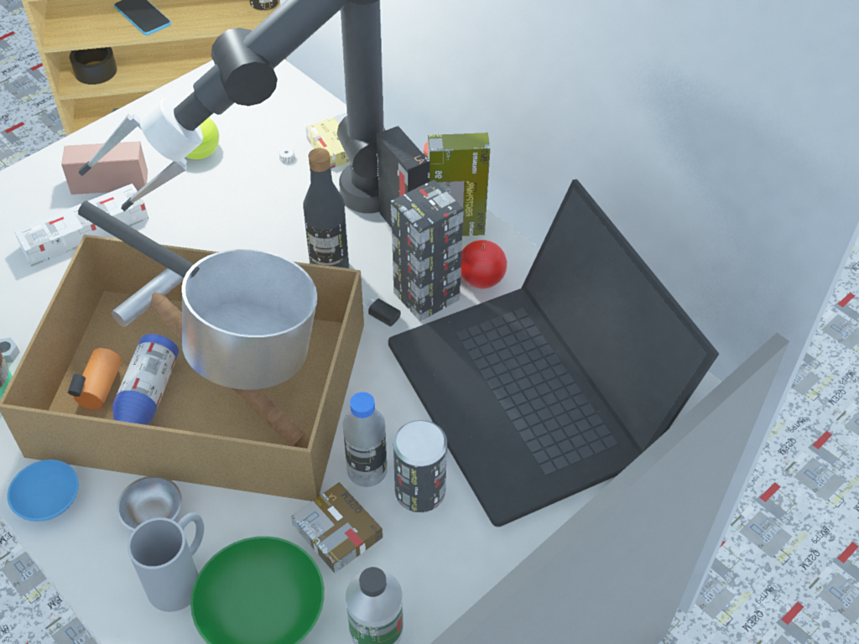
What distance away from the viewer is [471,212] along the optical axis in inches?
66.60

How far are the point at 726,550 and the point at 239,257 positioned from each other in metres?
1.286

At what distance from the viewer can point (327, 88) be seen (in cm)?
209.9

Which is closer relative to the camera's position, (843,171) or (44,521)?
(843,171)

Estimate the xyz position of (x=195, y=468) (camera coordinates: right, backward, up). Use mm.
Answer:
(-299, -1416, -187)

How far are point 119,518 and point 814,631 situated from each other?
141.1cm

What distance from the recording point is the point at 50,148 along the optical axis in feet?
6.086

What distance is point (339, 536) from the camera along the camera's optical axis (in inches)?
54.03

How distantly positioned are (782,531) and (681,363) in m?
1.066

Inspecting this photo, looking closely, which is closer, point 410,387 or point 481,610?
point 481,610

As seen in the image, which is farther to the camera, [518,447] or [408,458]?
[518,447]

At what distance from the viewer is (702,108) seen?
4.602ft

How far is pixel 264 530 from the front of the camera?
140.6cm

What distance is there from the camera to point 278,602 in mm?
1340

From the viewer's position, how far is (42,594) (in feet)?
7.170

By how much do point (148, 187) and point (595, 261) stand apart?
64.3cm

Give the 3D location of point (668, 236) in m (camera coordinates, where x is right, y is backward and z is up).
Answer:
(0.344, -1.586, 0.123)
